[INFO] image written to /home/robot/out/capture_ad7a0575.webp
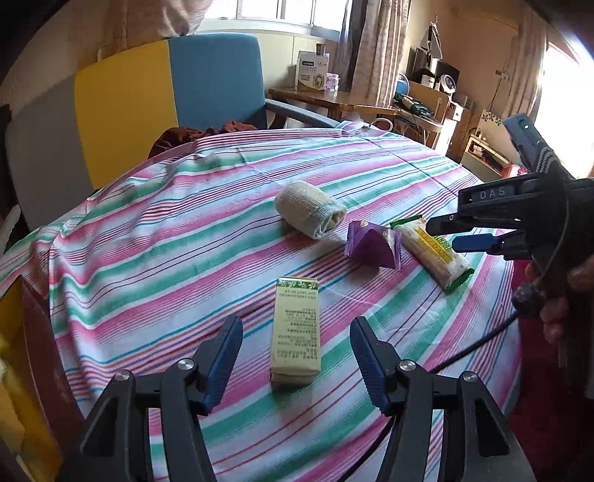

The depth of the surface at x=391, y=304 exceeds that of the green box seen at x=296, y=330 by 69 mm.
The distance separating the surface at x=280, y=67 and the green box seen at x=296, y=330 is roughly 1362 mm.
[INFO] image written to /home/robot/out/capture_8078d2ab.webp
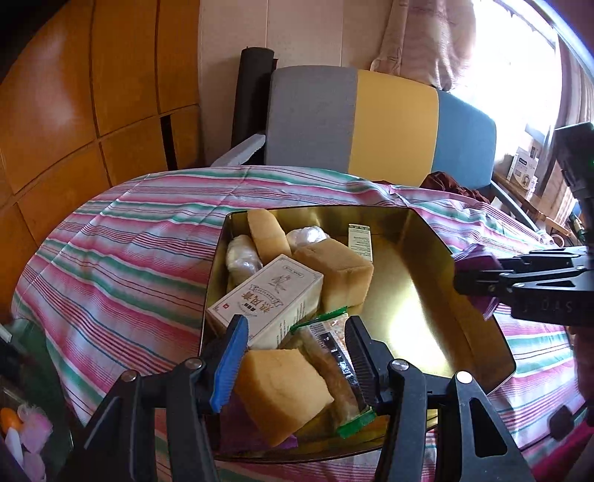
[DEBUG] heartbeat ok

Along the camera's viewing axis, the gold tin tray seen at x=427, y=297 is 246 mm out.
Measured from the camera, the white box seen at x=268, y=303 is 175 mm away.
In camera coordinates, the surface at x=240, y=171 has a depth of 477 mm.
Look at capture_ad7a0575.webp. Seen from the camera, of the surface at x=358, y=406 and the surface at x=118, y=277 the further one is the surface at x=118, y=277.
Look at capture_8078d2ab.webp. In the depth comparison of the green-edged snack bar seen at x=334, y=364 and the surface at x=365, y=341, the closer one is the surface at x=365, y=341.
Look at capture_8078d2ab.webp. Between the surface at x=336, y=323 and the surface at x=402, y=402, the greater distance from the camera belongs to the surface at x=336, y=323.
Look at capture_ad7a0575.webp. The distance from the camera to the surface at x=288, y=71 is 958 mm.
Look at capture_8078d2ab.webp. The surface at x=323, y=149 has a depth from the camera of 872 mm.
